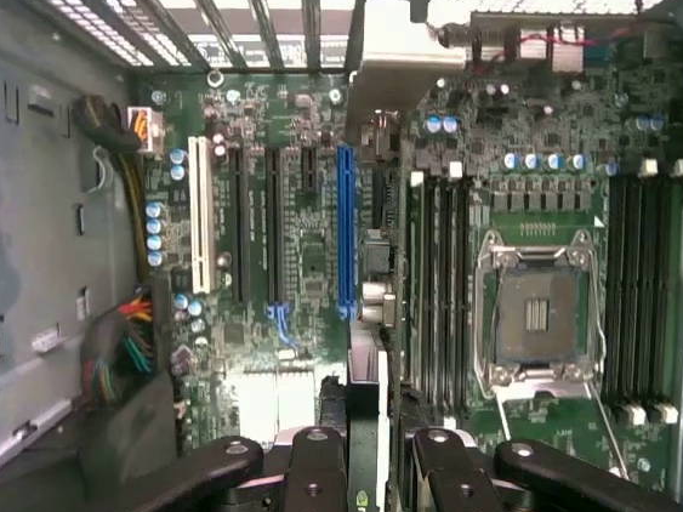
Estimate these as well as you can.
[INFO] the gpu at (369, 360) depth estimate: 13.8 cm
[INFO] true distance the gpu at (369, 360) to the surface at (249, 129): 18.1 cm
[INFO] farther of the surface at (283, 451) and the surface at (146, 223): the surface at (146, 223)
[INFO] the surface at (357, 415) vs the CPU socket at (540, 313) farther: the CPU socket at (540, 313)
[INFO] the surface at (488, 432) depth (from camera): 29.4 cm
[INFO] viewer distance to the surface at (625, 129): 28.2 cm
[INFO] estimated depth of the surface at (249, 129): 27.4 cm
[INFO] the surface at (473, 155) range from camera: 28.0 cm
